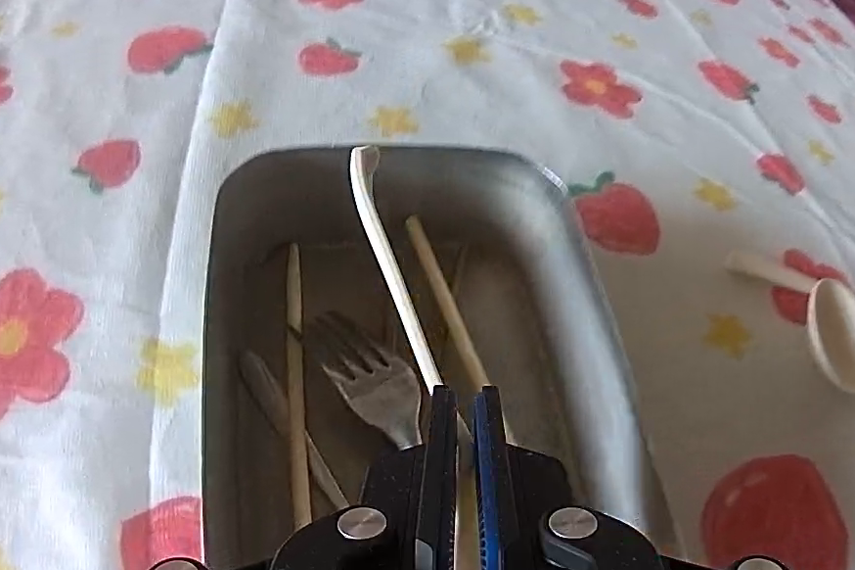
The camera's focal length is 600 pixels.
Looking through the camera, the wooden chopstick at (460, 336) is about 21.7 cm away.
